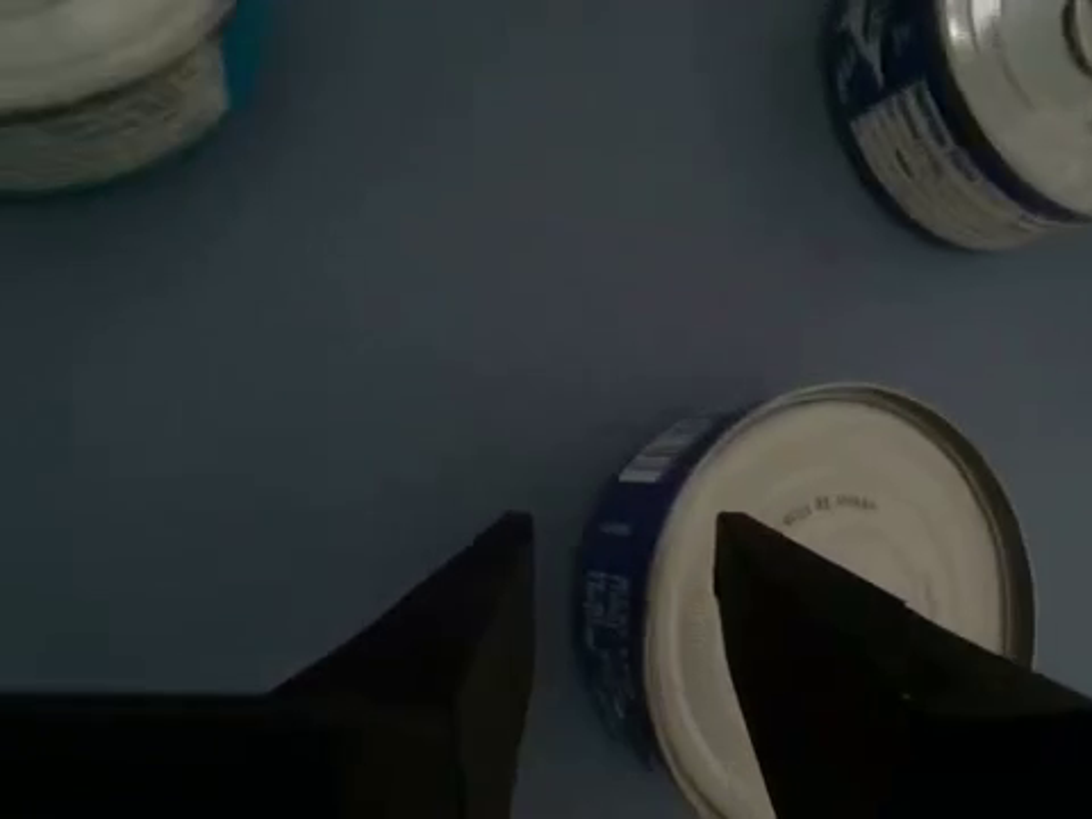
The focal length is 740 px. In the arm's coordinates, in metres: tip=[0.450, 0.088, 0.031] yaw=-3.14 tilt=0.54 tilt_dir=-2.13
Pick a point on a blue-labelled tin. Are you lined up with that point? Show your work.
Blue-labelled tin: at (1018, 105)
Going straight down, the gripper lands at: (546, 526)
Error right in the image ≈ 0.098 m
Error up in the image ≈ 0.091 m
Image right, in the arm's axes = (cos(yaw), sin(yaw)) = (cos(-3.14), sin(-3.14)) = (-1.000, -0.002)
Image up, in the arm's axes = (-sin(yaw), cos(yaw)) = (0.002, -1.000)
Move = error right × image right + error up × image up = 0.098 × (-1.000, -0.002) + 0.091 × (0.002, -1.000) = (-0.098, -0.091) m
New position = tip + move = (0.450, 0.088) + (-0.098, -0.091) = (0.352, -0.003) m
Distance to move = √((-0.098)² + (-0.091)²) = 0.134 m
Lined up (within 0.02 m)? 0.134 ≥ 0.02, so no
